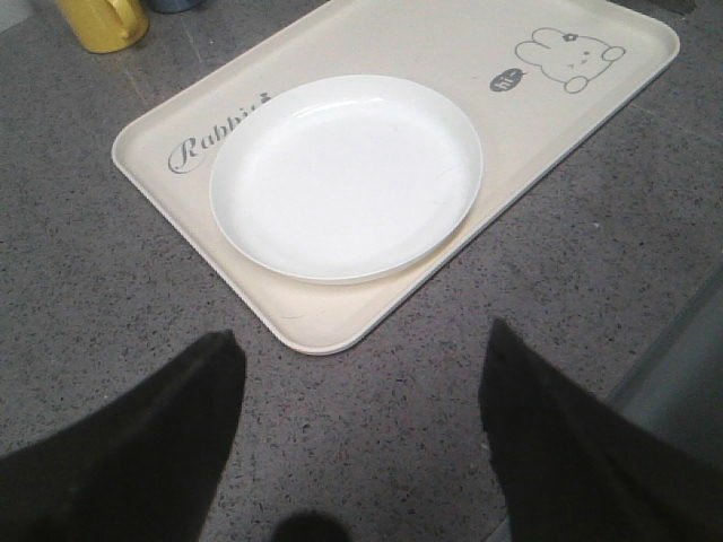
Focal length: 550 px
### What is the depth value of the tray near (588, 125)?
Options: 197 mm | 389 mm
389 mm

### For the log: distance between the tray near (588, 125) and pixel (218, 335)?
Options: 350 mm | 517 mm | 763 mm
350 mm

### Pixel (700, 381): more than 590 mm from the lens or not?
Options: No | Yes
No

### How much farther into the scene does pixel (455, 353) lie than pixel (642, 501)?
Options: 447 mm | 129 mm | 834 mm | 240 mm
240 mm

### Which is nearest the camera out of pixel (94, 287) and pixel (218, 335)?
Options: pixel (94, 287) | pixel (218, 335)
pixel (218, 335)

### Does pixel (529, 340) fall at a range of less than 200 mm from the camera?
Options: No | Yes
No

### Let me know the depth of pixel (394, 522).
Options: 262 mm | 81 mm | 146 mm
262 mm

